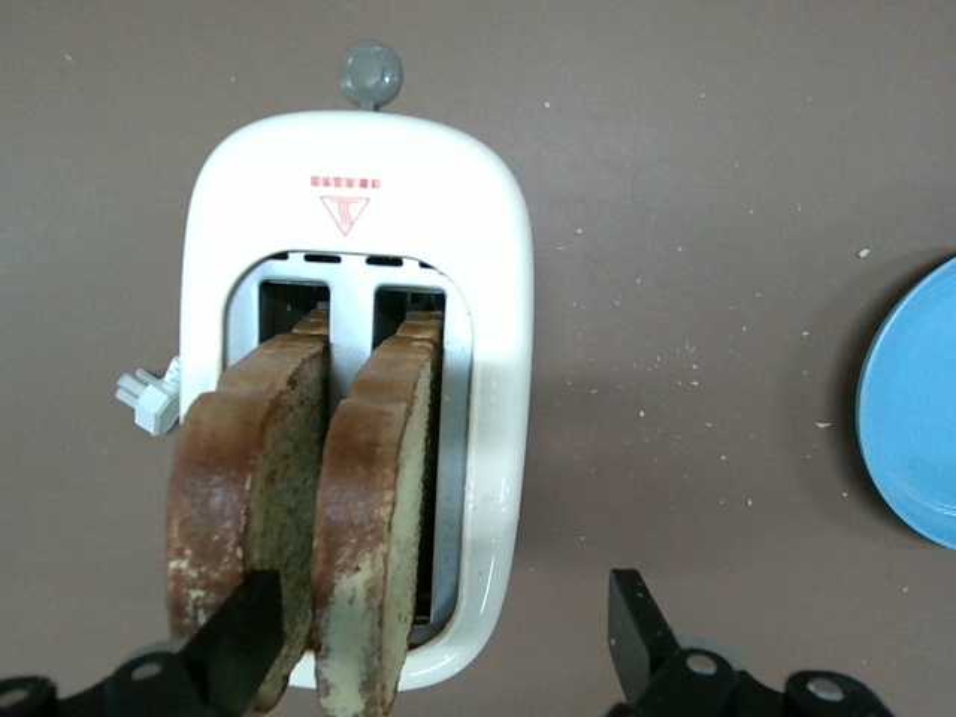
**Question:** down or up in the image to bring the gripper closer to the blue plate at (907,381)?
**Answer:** Up

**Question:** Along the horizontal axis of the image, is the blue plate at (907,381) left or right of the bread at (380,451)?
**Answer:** Right

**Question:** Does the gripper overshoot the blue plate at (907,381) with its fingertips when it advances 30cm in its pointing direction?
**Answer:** Yes

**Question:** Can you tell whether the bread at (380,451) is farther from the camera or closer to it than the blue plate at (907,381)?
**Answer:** Closer

